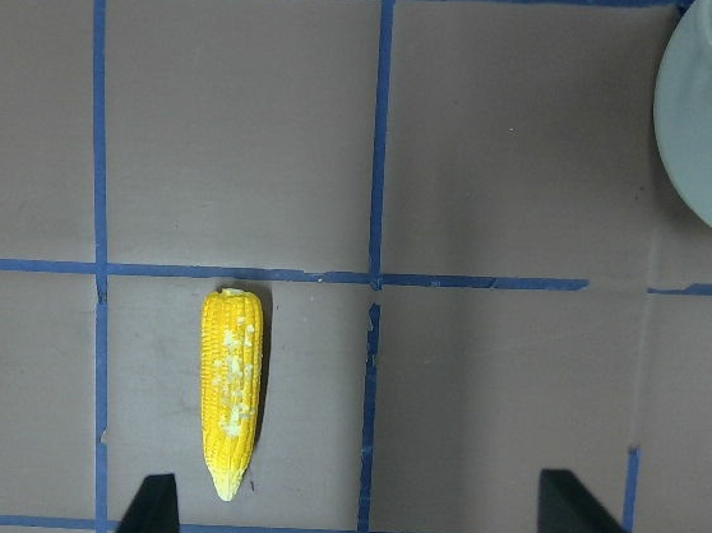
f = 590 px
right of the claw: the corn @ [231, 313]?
No
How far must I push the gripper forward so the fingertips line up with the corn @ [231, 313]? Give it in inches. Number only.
12.5
